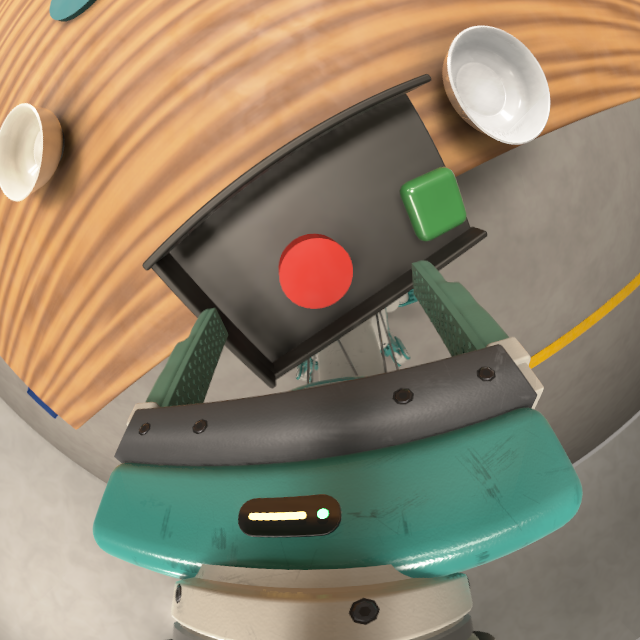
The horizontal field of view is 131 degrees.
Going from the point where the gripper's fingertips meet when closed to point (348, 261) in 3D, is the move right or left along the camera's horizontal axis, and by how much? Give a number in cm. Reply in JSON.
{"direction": "right", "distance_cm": 2.3}

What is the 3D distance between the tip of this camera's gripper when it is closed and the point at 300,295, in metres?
0.046

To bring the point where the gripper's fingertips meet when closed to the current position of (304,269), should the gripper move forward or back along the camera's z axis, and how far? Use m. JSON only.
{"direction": "forward", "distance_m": 0.036}

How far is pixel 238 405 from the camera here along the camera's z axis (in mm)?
67

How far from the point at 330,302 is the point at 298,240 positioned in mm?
51

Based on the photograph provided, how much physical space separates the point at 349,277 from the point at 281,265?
1.93 inches

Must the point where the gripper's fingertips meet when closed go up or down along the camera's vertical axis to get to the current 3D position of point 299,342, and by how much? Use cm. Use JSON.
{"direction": "down", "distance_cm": 3.0}

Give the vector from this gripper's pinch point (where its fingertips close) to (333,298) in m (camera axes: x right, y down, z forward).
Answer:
(0.013, -0.005, 0.050)

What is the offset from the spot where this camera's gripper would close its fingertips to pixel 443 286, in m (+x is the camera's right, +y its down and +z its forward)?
(0.057, -0.004, -0.039)

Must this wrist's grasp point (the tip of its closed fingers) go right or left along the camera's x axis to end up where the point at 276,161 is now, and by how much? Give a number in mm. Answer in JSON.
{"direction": "left", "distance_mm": 21}

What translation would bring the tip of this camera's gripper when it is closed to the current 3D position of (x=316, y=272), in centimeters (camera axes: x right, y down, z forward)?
(0.1, -2.2, 3.9)

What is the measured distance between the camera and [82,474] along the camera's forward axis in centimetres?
246.7

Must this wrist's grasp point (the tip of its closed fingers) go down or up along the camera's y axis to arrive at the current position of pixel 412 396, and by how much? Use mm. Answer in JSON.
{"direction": "down", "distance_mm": 28}

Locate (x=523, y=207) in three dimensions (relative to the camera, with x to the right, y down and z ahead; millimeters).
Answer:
(915, -506, 950)

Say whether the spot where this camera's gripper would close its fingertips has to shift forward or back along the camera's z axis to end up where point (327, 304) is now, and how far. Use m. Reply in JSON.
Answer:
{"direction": "forward", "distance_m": 0.052}

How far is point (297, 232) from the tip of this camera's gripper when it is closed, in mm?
67

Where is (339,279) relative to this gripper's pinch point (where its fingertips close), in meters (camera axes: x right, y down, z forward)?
(0.017, -0.018, 0.044)

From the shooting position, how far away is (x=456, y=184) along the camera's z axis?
17.6 cm

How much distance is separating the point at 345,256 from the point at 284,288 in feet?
0.157

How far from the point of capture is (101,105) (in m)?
0.177
